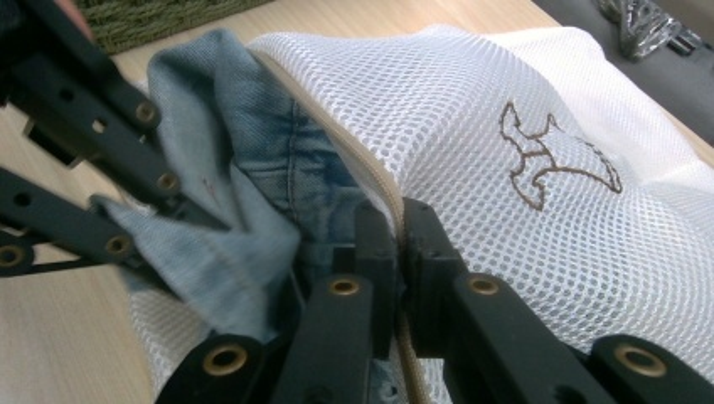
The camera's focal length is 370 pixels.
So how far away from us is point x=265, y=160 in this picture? Approximately 16.6 centimeters.
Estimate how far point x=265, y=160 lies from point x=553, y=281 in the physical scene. ~12.6 centimeters
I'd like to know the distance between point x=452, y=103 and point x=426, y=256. Best guess: 9.2 centimeters.
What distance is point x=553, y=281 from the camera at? Close to 13.0 centimeters.
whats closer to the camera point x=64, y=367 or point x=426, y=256 It looks like point x=426, y=256 is nearer.
